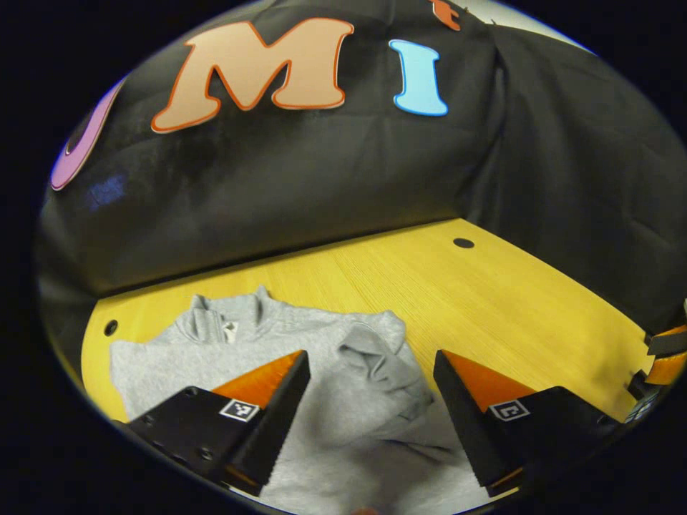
camera-to-yellow wooden table @ (524, 308) distance (cm): 26.3
depth of point (395, 113) (cm): 37.7
point (205, 232) range from camera (cm): 38.0
